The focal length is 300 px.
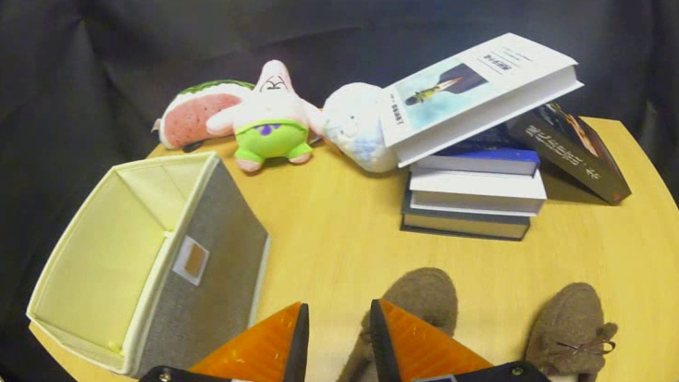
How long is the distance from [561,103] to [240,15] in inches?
32.98

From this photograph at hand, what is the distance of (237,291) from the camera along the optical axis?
0.988ft

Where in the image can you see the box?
(147,273)

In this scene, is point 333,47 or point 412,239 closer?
point 412,239

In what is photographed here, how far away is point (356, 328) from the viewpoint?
294 mm

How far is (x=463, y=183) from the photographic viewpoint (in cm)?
32.8

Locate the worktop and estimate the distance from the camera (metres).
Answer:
(339, 237), 0.398 metres

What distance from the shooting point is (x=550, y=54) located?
9.90 inches

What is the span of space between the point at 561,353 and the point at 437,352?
19.9cm

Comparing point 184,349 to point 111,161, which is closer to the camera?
point 184,349

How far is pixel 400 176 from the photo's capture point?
18.40 inches

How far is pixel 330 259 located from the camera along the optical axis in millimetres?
373

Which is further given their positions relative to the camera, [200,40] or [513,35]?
[200,40]

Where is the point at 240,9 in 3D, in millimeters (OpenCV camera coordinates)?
(-238, -495, 573)

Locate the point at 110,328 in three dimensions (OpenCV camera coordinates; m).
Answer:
(-0.310, 0.217, 0.280)

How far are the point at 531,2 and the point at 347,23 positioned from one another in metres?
0.434

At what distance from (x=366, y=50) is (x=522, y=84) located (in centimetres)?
45.7

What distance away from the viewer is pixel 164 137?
0.635m

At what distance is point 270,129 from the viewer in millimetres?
478
